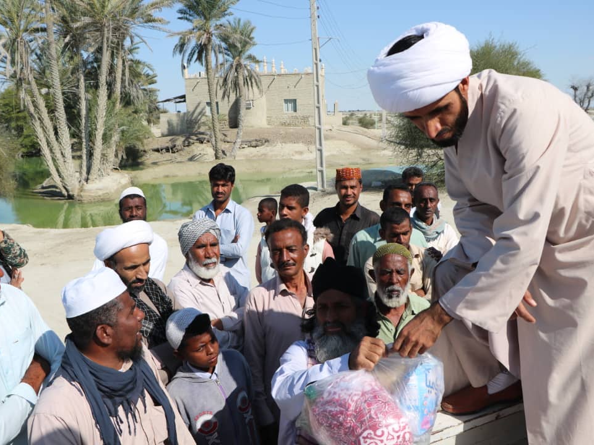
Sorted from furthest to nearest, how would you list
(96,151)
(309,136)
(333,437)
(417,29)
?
(309,136) → (96,151) → (417,29) → (333,437)

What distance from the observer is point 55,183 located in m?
29.4

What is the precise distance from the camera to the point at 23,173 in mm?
37666

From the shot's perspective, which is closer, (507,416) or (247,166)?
(507,416)

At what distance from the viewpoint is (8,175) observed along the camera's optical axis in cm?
2630

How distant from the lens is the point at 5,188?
1029 inches

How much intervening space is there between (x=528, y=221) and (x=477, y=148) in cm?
36

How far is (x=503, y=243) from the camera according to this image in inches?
66.6

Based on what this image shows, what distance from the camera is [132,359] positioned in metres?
2.36

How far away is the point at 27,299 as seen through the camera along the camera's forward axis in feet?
9.41

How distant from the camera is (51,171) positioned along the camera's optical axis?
89.6 ft

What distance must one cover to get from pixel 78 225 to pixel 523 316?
75.4 ft

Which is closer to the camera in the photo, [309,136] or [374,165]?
[374,165]

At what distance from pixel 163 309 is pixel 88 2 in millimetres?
27581

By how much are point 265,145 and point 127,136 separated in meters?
11.5

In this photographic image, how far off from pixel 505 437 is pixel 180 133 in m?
48.6

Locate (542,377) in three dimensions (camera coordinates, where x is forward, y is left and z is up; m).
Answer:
(1.92, -0.97, -0.62)

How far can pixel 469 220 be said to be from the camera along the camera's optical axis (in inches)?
83.5

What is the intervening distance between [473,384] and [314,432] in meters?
0.84

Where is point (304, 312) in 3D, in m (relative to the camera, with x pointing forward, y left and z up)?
(3.28, -0.05, -0.60)

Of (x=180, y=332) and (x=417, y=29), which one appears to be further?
(x=180, y=332)

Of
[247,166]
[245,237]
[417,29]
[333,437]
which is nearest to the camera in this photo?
[333,437]

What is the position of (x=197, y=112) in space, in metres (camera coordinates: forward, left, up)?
(48.53, 9.76, 10.81)
